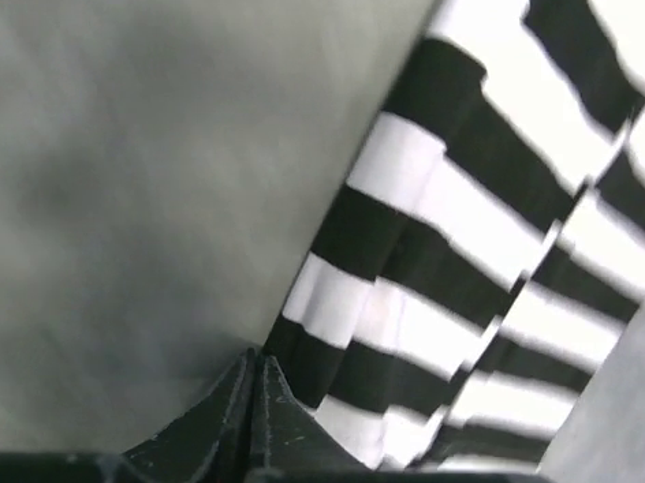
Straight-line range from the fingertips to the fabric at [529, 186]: 10.4 centimetres.
